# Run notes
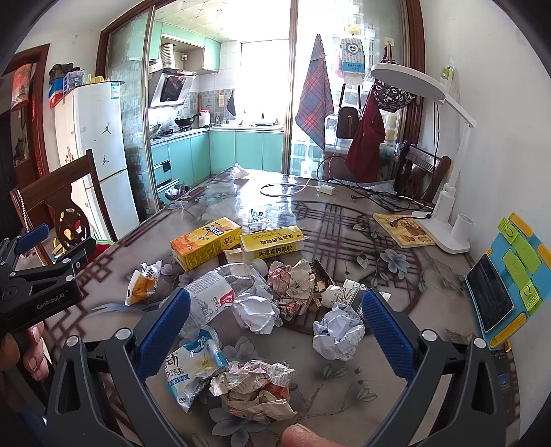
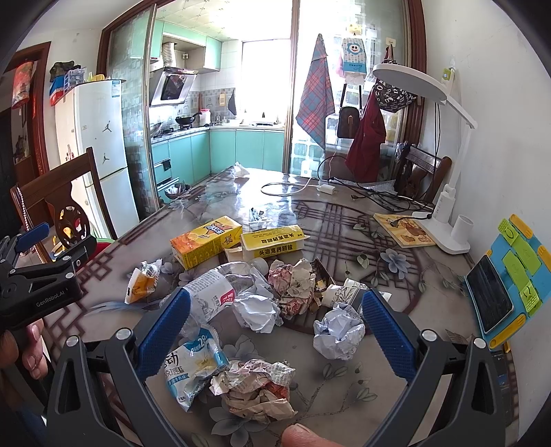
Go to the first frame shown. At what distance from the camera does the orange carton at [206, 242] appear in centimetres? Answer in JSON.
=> {"value_cm": 35.4}
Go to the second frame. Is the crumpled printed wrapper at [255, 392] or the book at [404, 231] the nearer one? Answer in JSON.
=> {"value": "crumpled printed wrapper"}
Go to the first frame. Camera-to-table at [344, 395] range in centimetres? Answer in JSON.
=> {"value_cm": 17.9}
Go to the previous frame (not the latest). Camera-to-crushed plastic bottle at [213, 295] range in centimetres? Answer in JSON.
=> {"value_cm": 24.1}
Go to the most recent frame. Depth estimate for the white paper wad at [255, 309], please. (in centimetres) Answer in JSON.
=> {"value_cm": 23.1}
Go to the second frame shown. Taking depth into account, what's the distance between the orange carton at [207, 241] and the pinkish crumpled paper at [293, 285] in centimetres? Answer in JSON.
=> {"value_cm": 17.6}
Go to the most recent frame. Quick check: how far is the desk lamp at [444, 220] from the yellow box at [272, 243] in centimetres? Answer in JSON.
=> {"value_cm": 53.9}
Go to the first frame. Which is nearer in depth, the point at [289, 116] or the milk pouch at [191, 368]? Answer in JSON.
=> {"value": "milk pouch at [191, 368]"}
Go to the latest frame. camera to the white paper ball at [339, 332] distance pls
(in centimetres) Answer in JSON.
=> {"value_cm": 21.0}
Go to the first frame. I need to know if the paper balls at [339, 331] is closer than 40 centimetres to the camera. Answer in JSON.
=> {"value": true}
